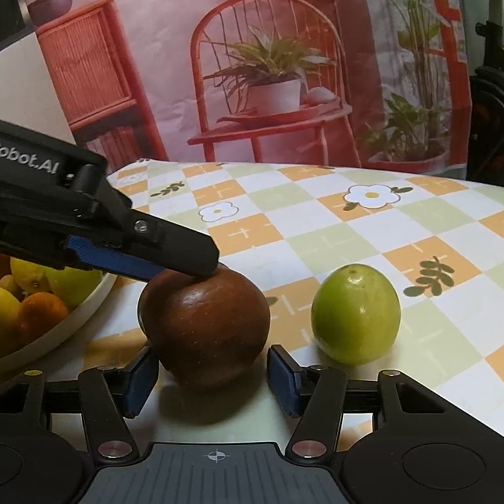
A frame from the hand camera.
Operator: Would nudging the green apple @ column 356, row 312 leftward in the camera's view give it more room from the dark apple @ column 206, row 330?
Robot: no
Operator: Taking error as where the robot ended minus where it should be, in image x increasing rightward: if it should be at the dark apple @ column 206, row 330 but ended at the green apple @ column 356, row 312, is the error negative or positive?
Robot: positive
